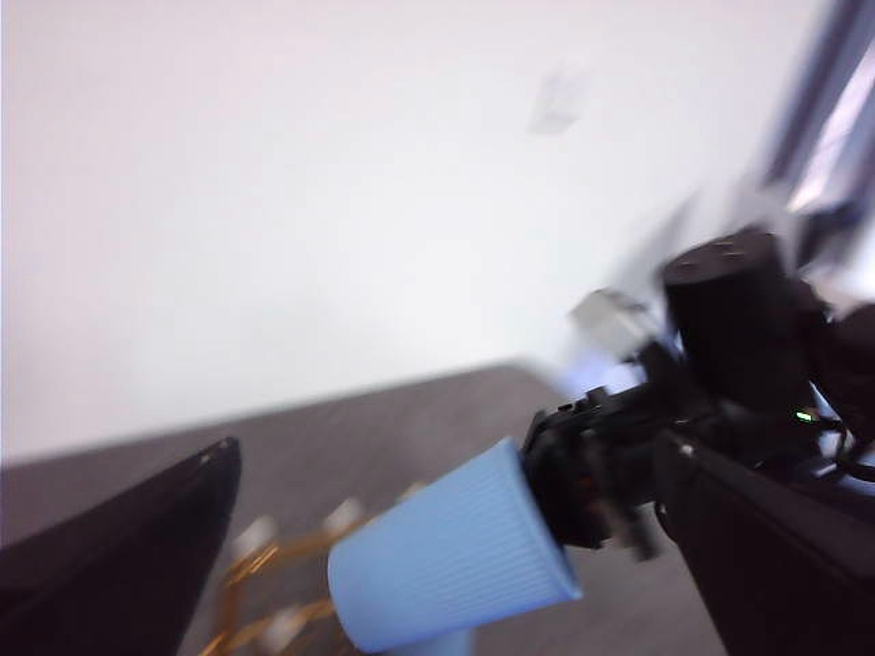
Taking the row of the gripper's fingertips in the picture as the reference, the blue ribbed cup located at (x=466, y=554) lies below it.
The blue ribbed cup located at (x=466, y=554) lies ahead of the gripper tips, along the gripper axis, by 13 cm.
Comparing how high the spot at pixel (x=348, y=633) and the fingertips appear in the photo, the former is lower.
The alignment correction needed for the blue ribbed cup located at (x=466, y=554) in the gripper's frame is 1 cm right and 14 cm down.
